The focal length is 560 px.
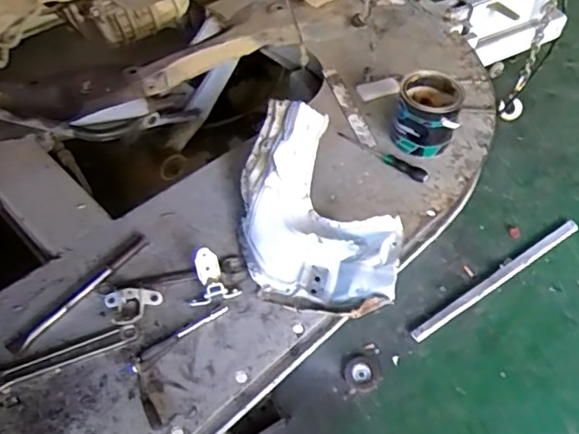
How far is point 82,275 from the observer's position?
3.852 feet

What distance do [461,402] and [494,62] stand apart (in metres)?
1.238

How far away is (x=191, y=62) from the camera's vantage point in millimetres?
1073

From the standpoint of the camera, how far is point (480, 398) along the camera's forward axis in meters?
1.524

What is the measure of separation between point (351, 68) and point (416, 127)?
1.390 feet

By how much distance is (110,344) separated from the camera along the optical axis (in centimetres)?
106.7

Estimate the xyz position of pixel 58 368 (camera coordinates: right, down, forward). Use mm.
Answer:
(-421, 277, 1034)

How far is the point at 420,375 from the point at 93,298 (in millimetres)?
931

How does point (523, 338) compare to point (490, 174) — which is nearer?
point (523, 338)

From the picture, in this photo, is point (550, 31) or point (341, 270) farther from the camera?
point (550, 31)

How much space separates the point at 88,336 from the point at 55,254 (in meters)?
0.234

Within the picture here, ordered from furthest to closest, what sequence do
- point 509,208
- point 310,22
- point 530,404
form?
1. point 509,208
2. point 530,404
3. point 310,22

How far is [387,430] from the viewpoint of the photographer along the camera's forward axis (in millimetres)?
1484

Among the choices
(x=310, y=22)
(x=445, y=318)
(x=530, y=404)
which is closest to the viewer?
(x=310, y=22)

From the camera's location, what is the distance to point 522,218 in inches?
76.09

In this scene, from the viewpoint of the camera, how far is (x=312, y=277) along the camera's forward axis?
1.155m

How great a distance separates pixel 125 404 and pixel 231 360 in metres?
0.199

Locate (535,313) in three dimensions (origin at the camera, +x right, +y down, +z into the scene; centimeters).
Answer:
(76.2, 30.0, 169.8)

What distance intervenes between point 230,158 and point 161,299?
1.326 feet

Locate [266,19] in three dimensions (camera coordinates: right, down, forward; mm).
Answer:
(-45, -394, 1114)

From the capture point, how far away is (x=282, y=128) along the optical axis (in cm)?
129.7

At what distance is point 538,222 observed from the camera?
1922 mm

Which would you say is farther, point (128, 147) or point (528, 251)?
point (128, 147)
